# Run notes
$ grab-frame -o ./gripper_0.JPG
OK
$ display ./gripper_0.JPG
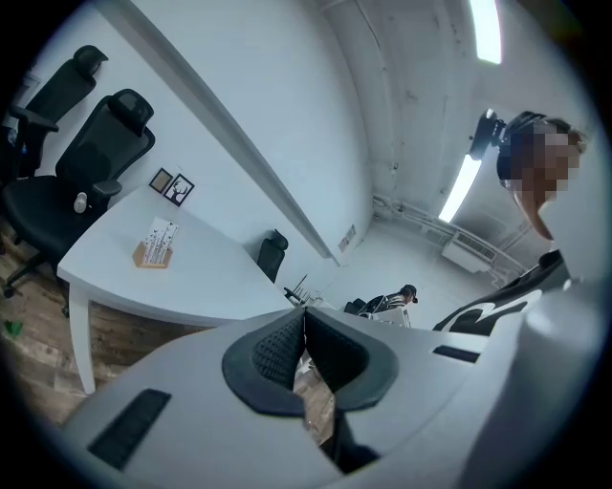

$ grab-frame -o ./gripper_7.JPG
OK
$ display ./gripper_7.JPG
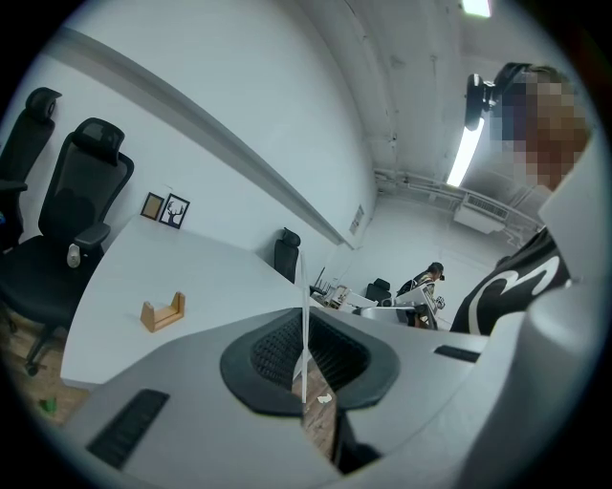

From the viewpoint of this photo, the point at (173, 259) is 46 cm away.
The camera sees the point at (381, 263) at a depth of 270 cm.
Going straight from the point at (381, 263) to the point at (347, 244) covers 80 cm.
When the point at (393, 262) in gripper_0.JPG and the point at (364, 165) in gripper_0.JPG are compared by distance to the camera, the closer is the point at (364, 165) in gripper_0.JPG.
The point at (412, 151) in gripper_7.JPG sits 176 cm from the camera.
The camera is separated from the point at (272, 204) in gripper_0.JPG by 143 cm.
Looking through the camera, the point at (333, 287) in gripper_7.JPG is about 265 cm away.
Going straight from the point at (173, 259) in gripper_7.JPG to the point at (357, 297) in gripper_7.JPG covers 132 cm.
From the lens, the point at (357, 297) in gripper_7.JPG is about 122 cm away.
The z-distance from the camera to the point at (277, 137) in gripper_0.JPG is 100 cm.
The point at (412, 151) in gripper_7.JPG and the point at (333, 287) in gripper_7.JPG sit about 275 cm from each other.
